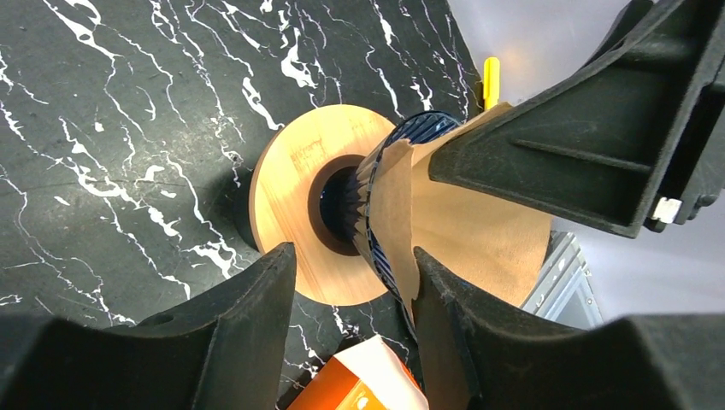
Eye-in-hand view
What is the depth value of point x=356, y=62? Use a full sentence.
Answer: From where the picture was taken, point x=356, y=62 is about 39.1cm away.
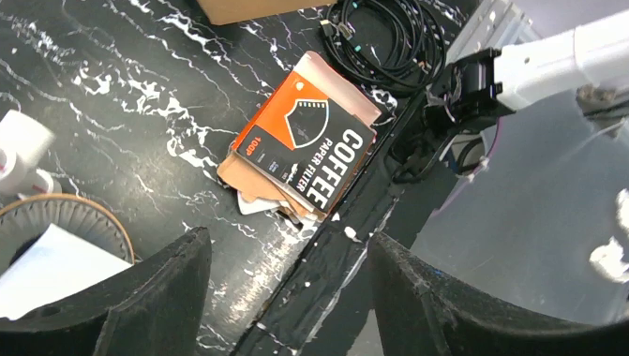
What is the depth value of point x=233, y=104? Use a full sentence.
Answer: From where the picture was taken, point x=233, y=104 is about 52.7cm away.
